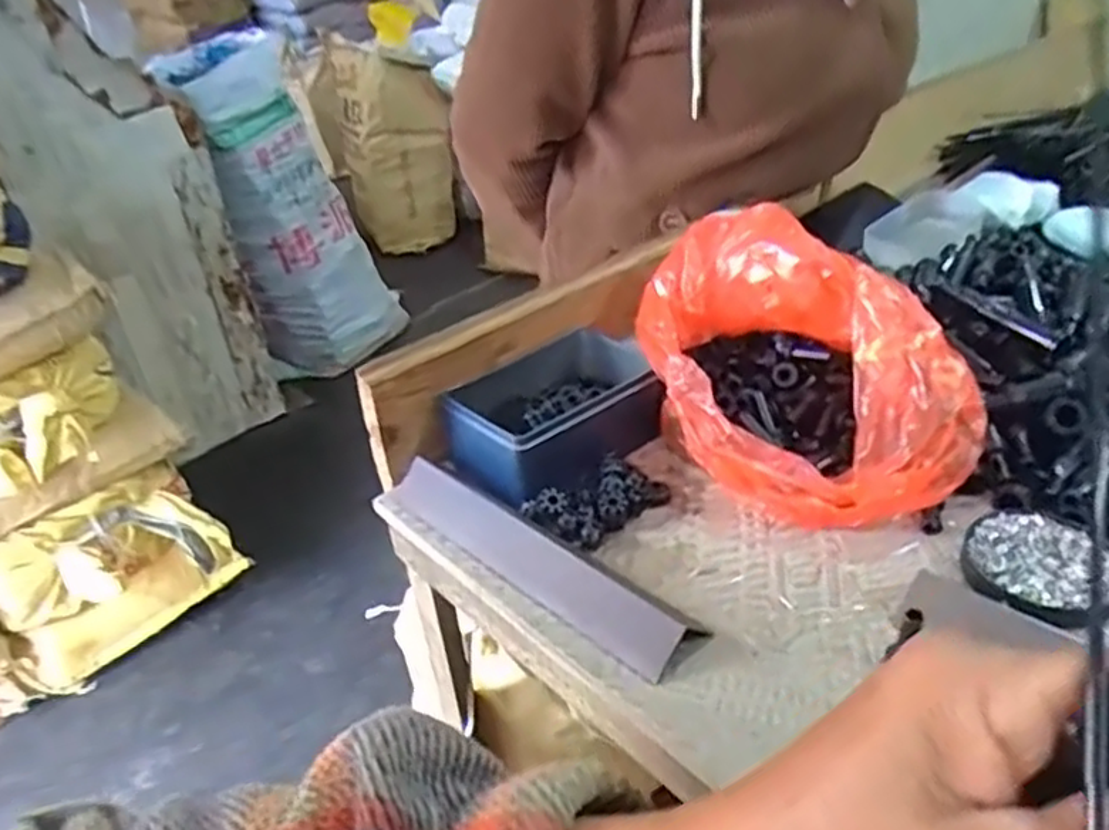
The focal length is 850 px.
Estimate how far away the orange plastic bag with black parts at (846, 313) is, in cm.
58.5
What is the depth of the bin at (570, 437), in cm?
62.8
